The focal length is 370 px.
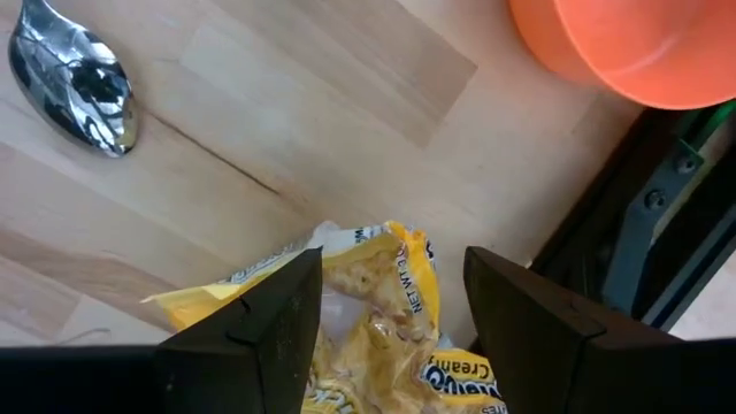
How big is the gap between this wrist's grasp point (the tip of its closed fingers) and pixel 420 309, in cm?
2.6

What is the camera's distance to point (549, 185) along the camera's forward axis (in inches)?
7.31

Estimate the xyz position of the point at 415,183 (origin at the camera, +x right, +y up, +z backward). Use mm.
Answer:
(23, 10, -178)

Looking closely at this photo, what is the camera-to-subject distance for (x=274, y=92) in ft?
0.52

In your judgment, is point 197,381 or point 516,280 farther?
point 516,280

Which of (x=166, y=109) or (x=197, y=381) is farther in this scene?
(x=166, y=109)

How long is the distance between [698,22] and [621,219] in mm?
94

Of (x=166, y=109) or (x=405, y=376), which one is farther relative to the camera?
(x=166, y=109)

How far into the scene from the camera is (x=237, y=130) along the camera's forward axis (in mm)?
161

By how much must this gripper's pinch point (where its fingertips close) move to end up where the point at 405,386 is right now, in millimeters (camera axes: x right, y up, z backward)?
(3, -46, -24)

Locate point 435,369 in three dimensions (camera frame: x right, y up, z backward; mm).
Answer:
(25, -59, -134)

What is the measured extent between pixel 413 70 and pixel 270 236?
0.10 m

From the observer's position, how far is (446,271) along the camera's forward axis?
0.628 ft

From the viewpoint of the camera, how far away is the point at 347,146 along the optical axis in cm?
16.8

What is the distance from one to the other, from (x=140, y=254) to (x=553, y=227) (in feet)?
0.66

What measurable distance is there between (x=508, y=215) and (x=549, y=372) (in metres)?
0.13

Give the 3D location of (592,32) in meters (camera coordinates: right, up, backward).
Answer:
(0.102, 0.077, -0.166)

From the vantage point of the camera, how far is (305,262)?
9.3 cm

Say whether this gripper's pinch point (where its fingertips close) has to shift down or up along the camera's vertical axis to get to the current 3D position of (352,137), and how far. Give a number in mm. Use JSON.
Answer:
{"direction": "up", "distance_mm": 49}

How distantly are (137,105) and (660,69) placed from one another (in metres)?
0.23

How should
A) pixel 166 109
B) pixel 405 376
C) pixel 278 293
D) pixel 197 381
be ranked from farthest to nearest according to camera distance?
1. pixel 166 109
2. pixel 405 376
3. pixel 278 293
4. pixel 197 381

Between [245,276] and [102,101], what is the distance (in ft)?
0.29

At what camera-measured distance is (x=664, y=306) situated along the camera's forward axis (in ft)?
0.60

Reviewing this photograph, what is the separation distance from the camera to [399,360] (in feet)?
0.42

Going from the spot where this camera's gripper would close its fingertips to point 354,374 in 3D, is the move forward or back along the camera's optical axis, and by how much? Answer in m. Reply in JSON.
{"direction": "forward", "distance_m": 0.023}

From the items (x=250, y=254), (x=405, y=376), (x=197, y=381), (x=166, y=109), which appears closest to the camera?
(x=197, y=381)

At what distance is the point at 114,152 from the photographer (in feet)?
0.50
